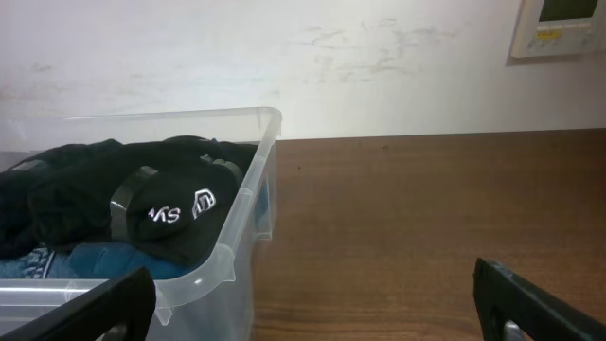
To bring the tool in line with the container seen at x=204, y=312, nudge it left.
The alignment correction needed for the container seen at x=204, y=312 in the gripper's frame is 63 mm left and 99 mm down.
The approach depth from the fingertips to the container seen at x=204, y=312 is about 73 mm.
